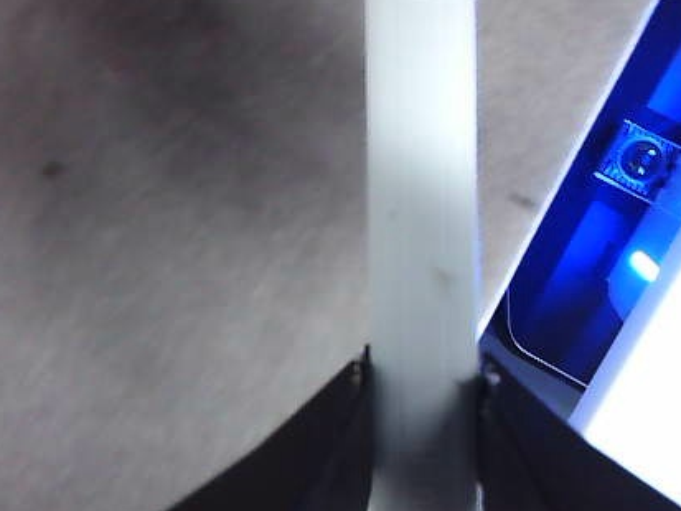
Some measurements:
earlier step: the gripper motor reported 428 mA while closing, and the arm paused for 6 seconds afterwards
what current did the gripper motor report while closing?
428 mA
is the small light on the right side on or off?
it's on
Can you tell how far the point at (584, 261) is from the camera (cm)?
around 89.0 cm
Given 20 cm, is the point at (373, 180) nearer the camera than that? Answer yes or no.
yes
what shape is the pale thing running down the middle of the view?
a long straight bar
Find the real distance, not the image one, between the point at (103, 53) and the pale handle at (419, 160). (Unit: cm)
around 18.1 cm
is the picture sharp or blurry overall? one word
blurry
